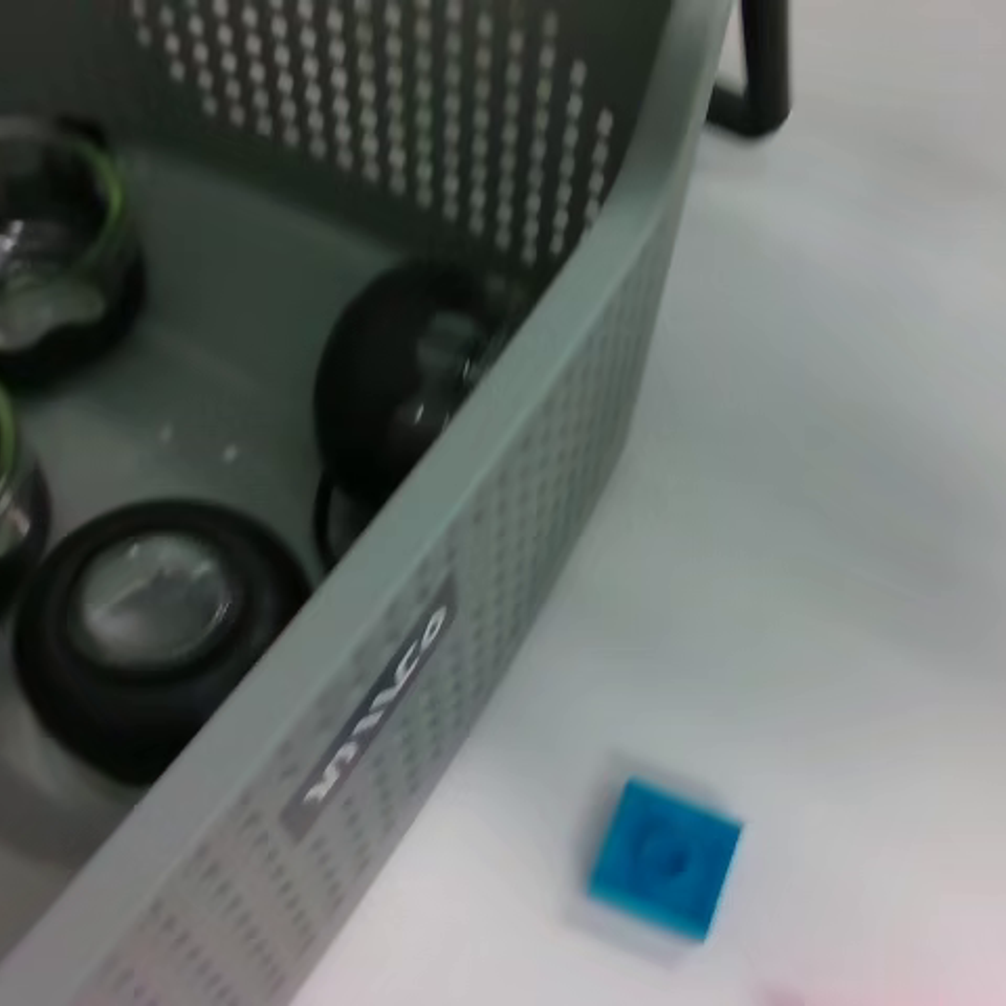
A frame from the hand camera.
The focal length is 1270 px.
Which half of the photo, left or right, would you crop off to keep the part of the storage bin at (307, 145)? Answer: right
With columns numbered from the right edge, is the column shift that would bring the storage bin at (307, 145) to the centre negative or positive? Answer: negative
